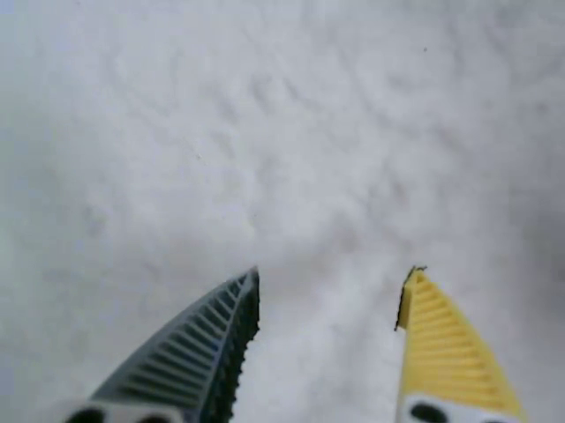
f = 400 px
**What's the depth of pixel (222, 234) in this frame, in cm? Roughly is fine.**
around 15 centimeters

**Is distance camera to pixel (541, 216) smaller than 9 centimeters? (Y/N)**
N

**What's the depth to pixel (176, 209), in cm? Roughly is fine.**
around 15 centimeters

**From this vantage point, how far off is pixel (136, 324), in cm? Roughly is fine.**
around 16 centimeters

